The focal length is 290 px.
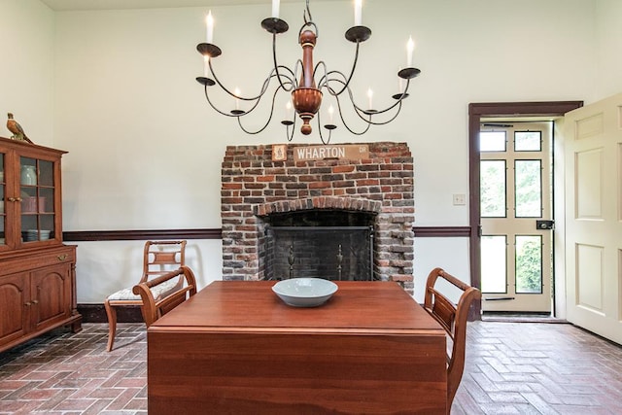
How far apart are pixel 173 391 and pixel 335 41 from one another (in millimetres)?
2815

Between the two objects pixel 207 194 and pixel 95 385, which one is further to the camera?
pixel 207 194

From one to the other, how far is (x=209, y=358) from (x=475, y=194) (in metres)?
2.52

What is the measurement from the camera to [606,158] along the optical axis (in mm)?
2250

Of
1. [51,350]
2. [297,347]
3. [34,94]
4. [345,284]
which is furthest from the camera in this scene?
[34,94]

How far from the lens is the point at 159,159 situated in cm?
274

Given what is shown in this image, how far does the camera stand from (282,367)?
3.38 ft

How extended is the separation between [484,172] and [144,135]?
3296 mm

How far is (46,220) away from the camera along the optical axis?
2359 mm

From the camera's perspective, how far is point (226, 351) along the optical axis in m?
1.03

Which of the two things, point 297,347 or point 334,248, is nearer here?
point 297,347

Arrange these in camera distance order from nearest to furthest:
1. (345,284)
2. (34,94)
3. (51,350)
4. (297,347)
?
1. (297,347)
2. (345,284)
3. (51,350)
4. (34,94)

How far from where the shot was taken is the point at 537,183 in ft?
9.20

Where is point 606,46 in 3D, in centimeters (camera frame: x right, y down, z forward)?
(253, -138, 248)

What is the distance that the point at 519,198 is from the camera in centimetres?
281

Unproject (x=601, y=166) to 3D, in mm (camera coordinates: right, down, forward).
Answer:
(2307, -325, 2303)

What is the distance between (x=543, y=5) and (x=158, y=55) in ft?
11.7

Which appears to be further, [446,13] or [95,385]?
[446,13]

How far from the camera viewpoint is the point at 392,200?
2521 millimetres

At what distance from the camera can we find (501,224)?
283cm

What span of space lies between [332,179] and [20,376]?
8.35 ft

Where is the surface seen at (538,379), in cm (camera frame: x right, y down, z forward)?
(140, 106, 178)

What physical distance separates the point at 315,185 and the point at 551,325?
2.45 meters
